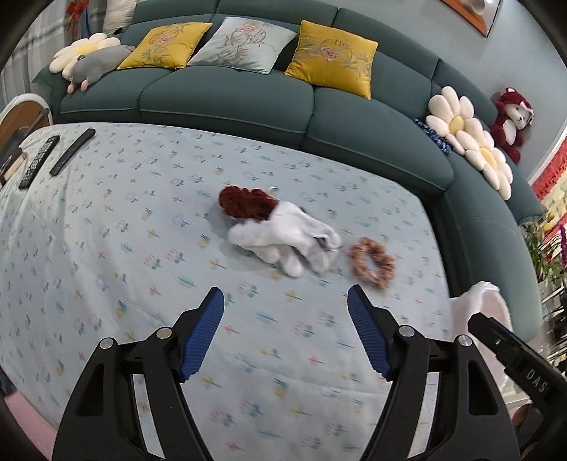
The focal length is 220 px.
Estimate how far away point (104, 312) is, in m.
0.17
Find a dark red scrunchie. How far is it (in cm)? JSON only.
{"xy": [246, 201], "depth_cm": 26.1}
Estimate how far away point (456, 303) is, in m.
0.30
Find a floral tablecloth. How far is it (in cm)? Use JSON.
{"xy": [124, 248], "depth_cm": 22.4}
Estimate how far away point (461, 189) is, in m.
0.71
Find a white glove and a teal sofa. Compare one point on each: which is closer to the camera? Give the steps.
White glove: at (284, 241), depth ~ 24.6 cm
Teal sofa: at (248, 99), depth ~ 66.8 cm
Compare the depths: 24.6 < 66.8
Closer: white glove
